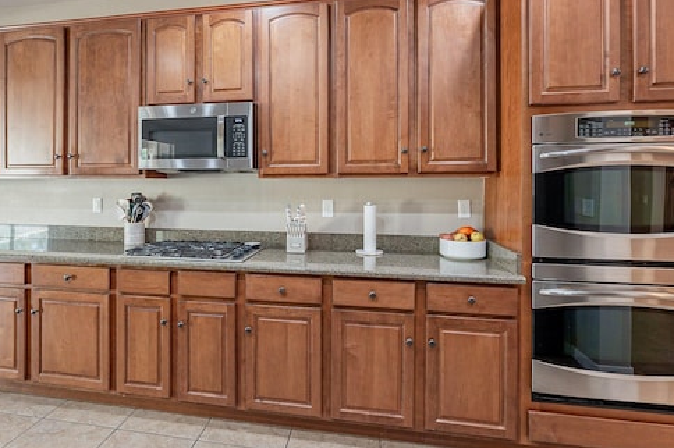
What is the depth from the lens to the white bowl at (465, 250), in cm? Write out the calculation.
Edge pixels: (438, 248), (486, 251)
True size parallel to the image plane: about 27.1 cm
Size in pixels = sqrt((486 - 438)^2 + (251 - 248)^2) = 48 px
Focal length: about 410 px
Distance = focal length * true size / size in pixels = 410 * 27.1 / 48 = 231.5 cm
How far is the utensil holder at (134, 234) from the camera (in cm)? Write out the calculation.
Edge pixels: (127, 221), (127, 251)
True size parallel to the image plane: about 20.8 cm
Size in pixels = 251 - 221 = 30 px
Distance = focal length * true size / size in pixels = 410 * 20.8 / 30 = 284.3 cm
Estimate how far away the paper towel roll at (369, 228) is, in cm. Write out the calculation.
Edge pixels: (369, 202), (369, 256)
True size parallel to the image plane: about 32.2 cm
Size in pixels = 256 - 202 = 54 px
Distance = focal length * true size / size in pixels = 410 * 32.2 / 54 = 244.5 cm
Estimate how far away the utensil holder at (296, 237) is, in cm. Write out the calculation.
Edge pixels: (296, 220), (296, 254)
True size parallel to the image plane: about 20.9 cm
Size in pixels = 254 - 220 = 34 px
Distance = focal length * true size / size in pixels = 410 * 20.9 / 34 = 252.0 cm
